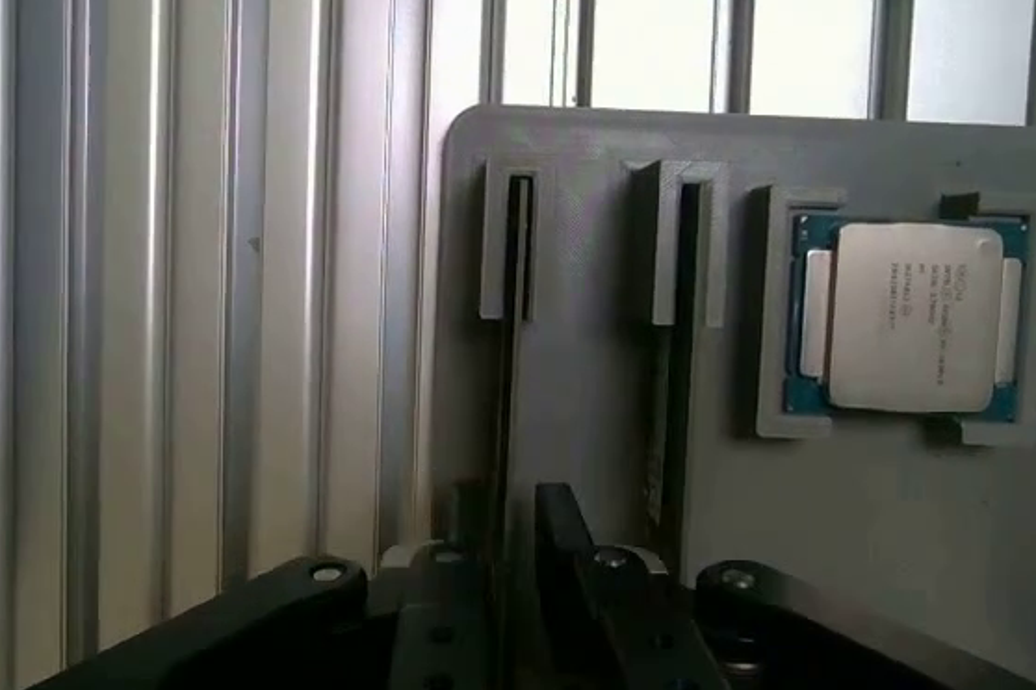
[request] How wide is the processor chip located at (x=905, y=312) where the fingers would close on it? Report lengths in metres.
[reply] 0.038 m
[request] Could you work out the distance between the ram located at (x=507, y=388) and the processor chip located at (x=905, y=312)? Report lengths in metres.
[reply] 0.091 m
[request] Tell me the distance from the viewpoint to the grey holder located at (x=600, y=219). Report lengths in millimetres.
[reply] 179 mm
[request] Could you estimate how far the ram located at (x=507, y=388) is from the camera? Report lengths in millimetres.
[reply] 172 mm
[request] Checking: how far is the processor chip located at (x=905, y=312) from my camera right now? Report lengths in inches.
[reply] 6.4 in
